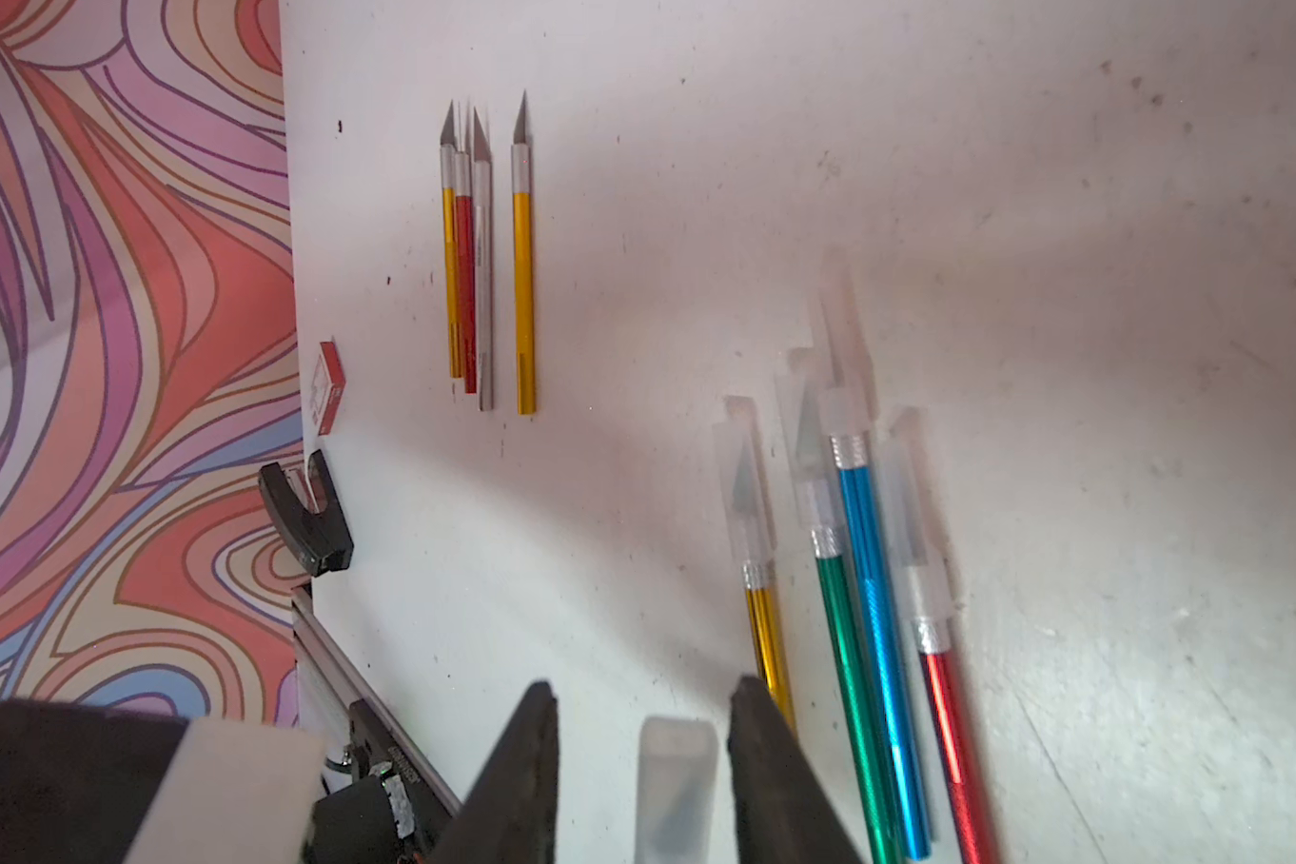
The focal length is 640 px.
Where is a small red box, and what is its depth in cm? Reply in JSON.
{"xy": [327, 368], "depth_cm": 50.1}
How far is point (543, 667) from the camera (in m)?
0.304
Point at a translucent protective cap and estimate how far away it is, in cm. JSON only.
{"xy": [733, 436], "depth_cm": 20.6}
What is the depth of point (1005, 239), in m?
0.145
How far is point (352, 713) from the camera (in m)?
0.496
